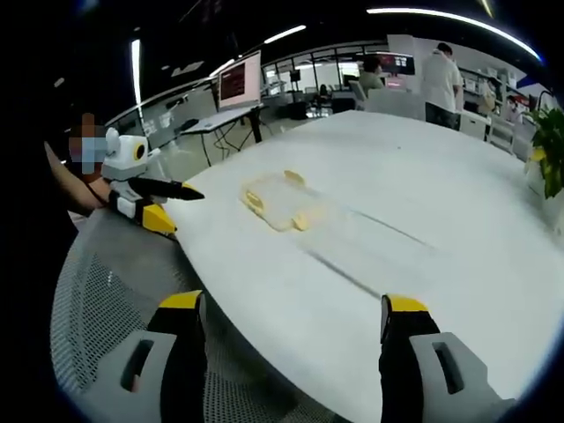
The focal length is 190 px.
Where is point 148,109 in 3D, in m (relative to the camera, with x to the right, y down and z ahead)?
(-4.152, -3.101, 3.697)

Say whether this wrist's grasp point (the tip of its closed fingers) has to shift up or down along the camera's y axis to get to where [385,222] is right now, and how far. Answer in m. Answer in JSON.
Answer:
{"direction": "up", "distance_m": 0.042}

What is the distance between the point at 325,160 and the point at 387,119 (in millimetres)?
703

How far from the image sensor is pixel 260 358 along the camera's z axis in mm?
151

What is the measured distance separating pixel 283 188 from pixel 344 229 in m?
0.17

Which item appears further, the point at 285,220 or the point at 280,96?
the point at 280,96

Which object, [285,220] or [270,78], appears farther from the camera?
[270,78]

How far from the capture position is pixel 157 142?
13.872ft

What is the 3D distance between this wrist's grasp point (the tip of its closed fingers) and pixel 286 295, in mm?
87

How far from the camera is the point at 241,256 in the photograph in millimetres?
264

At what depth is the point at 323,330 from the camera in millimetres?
163

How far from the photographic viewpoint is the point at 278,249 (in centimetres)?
26.3

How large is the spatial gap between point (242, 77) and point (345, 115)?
2.099 feet

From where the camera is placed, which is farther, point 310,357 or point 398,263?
point 398,263

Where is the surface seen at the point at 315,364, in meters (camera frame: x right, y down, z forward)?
(0.027, 0.145, 0.135)

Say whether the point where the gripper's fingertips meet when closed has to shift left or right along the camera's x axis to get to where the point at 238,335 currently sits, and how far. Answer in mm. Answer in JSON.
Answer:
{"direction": "left", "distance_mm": 69}

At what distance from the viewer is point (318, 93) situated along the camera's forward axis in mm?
4640

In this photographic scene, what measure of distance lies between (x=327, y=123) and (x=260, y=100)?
0.37m

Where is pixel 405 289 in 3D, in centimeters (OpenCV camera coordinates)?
(13.8, 8.9, 17.4)

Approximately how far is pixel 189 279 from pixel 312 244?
0.657 feet

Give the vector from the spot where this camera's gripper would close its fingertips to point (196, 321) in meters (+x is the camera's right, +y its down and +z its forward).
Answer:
(-0.056, -0.003, -0.055)

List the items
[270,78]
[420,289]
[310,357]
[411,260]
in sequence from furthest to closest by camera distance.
[270,78] → [411,260] → [420,289] → [310,357]

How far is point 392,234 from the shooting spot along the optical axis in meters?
0.24

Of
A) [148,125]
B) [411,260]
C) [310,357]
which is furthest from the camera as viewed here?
[148,125]

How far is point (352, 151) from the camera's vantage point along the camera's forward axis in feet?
1.66

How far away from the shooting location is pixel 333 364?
131 millimetres

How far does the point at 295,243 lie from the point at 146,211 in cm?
21.1
